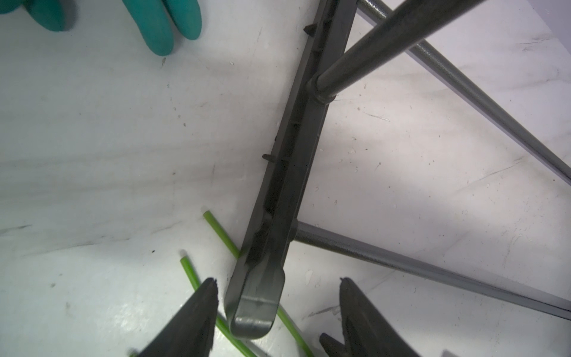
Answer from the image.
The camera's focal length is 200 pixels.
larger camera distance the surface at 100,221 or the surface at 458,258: The surface at 458,258.
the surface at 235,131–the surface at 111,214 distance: 8.9 centimetres.
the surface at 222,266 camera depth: 13.9 centimetres.
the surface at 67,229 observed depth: 11.2 centimetres.
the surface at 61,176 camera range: 11.1 centimetres.
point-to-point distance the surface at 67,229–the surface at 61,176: 2.8 centimetres.
